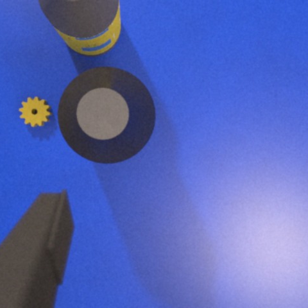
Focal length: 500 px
the gear seen at (31, 110) range from camera (inches): 18.6
the spot at pixel (222, 160) range from camera (inches): 19.7
the spot at pixel (123, 85) range from camera (inches): 13.1
the bottle seen at (106, 115) range from camera (inches): 11.6
the spot at pixel (71, 300) range from camera (inches): 19.8
the spot at pixel (182, 19) range from camera (inches): 19.3
lens-to-spot at pixel (201, 284) distance (inches): 20.0
sensor-to-spot at pixel (238, 235) distance (inches): 20.0
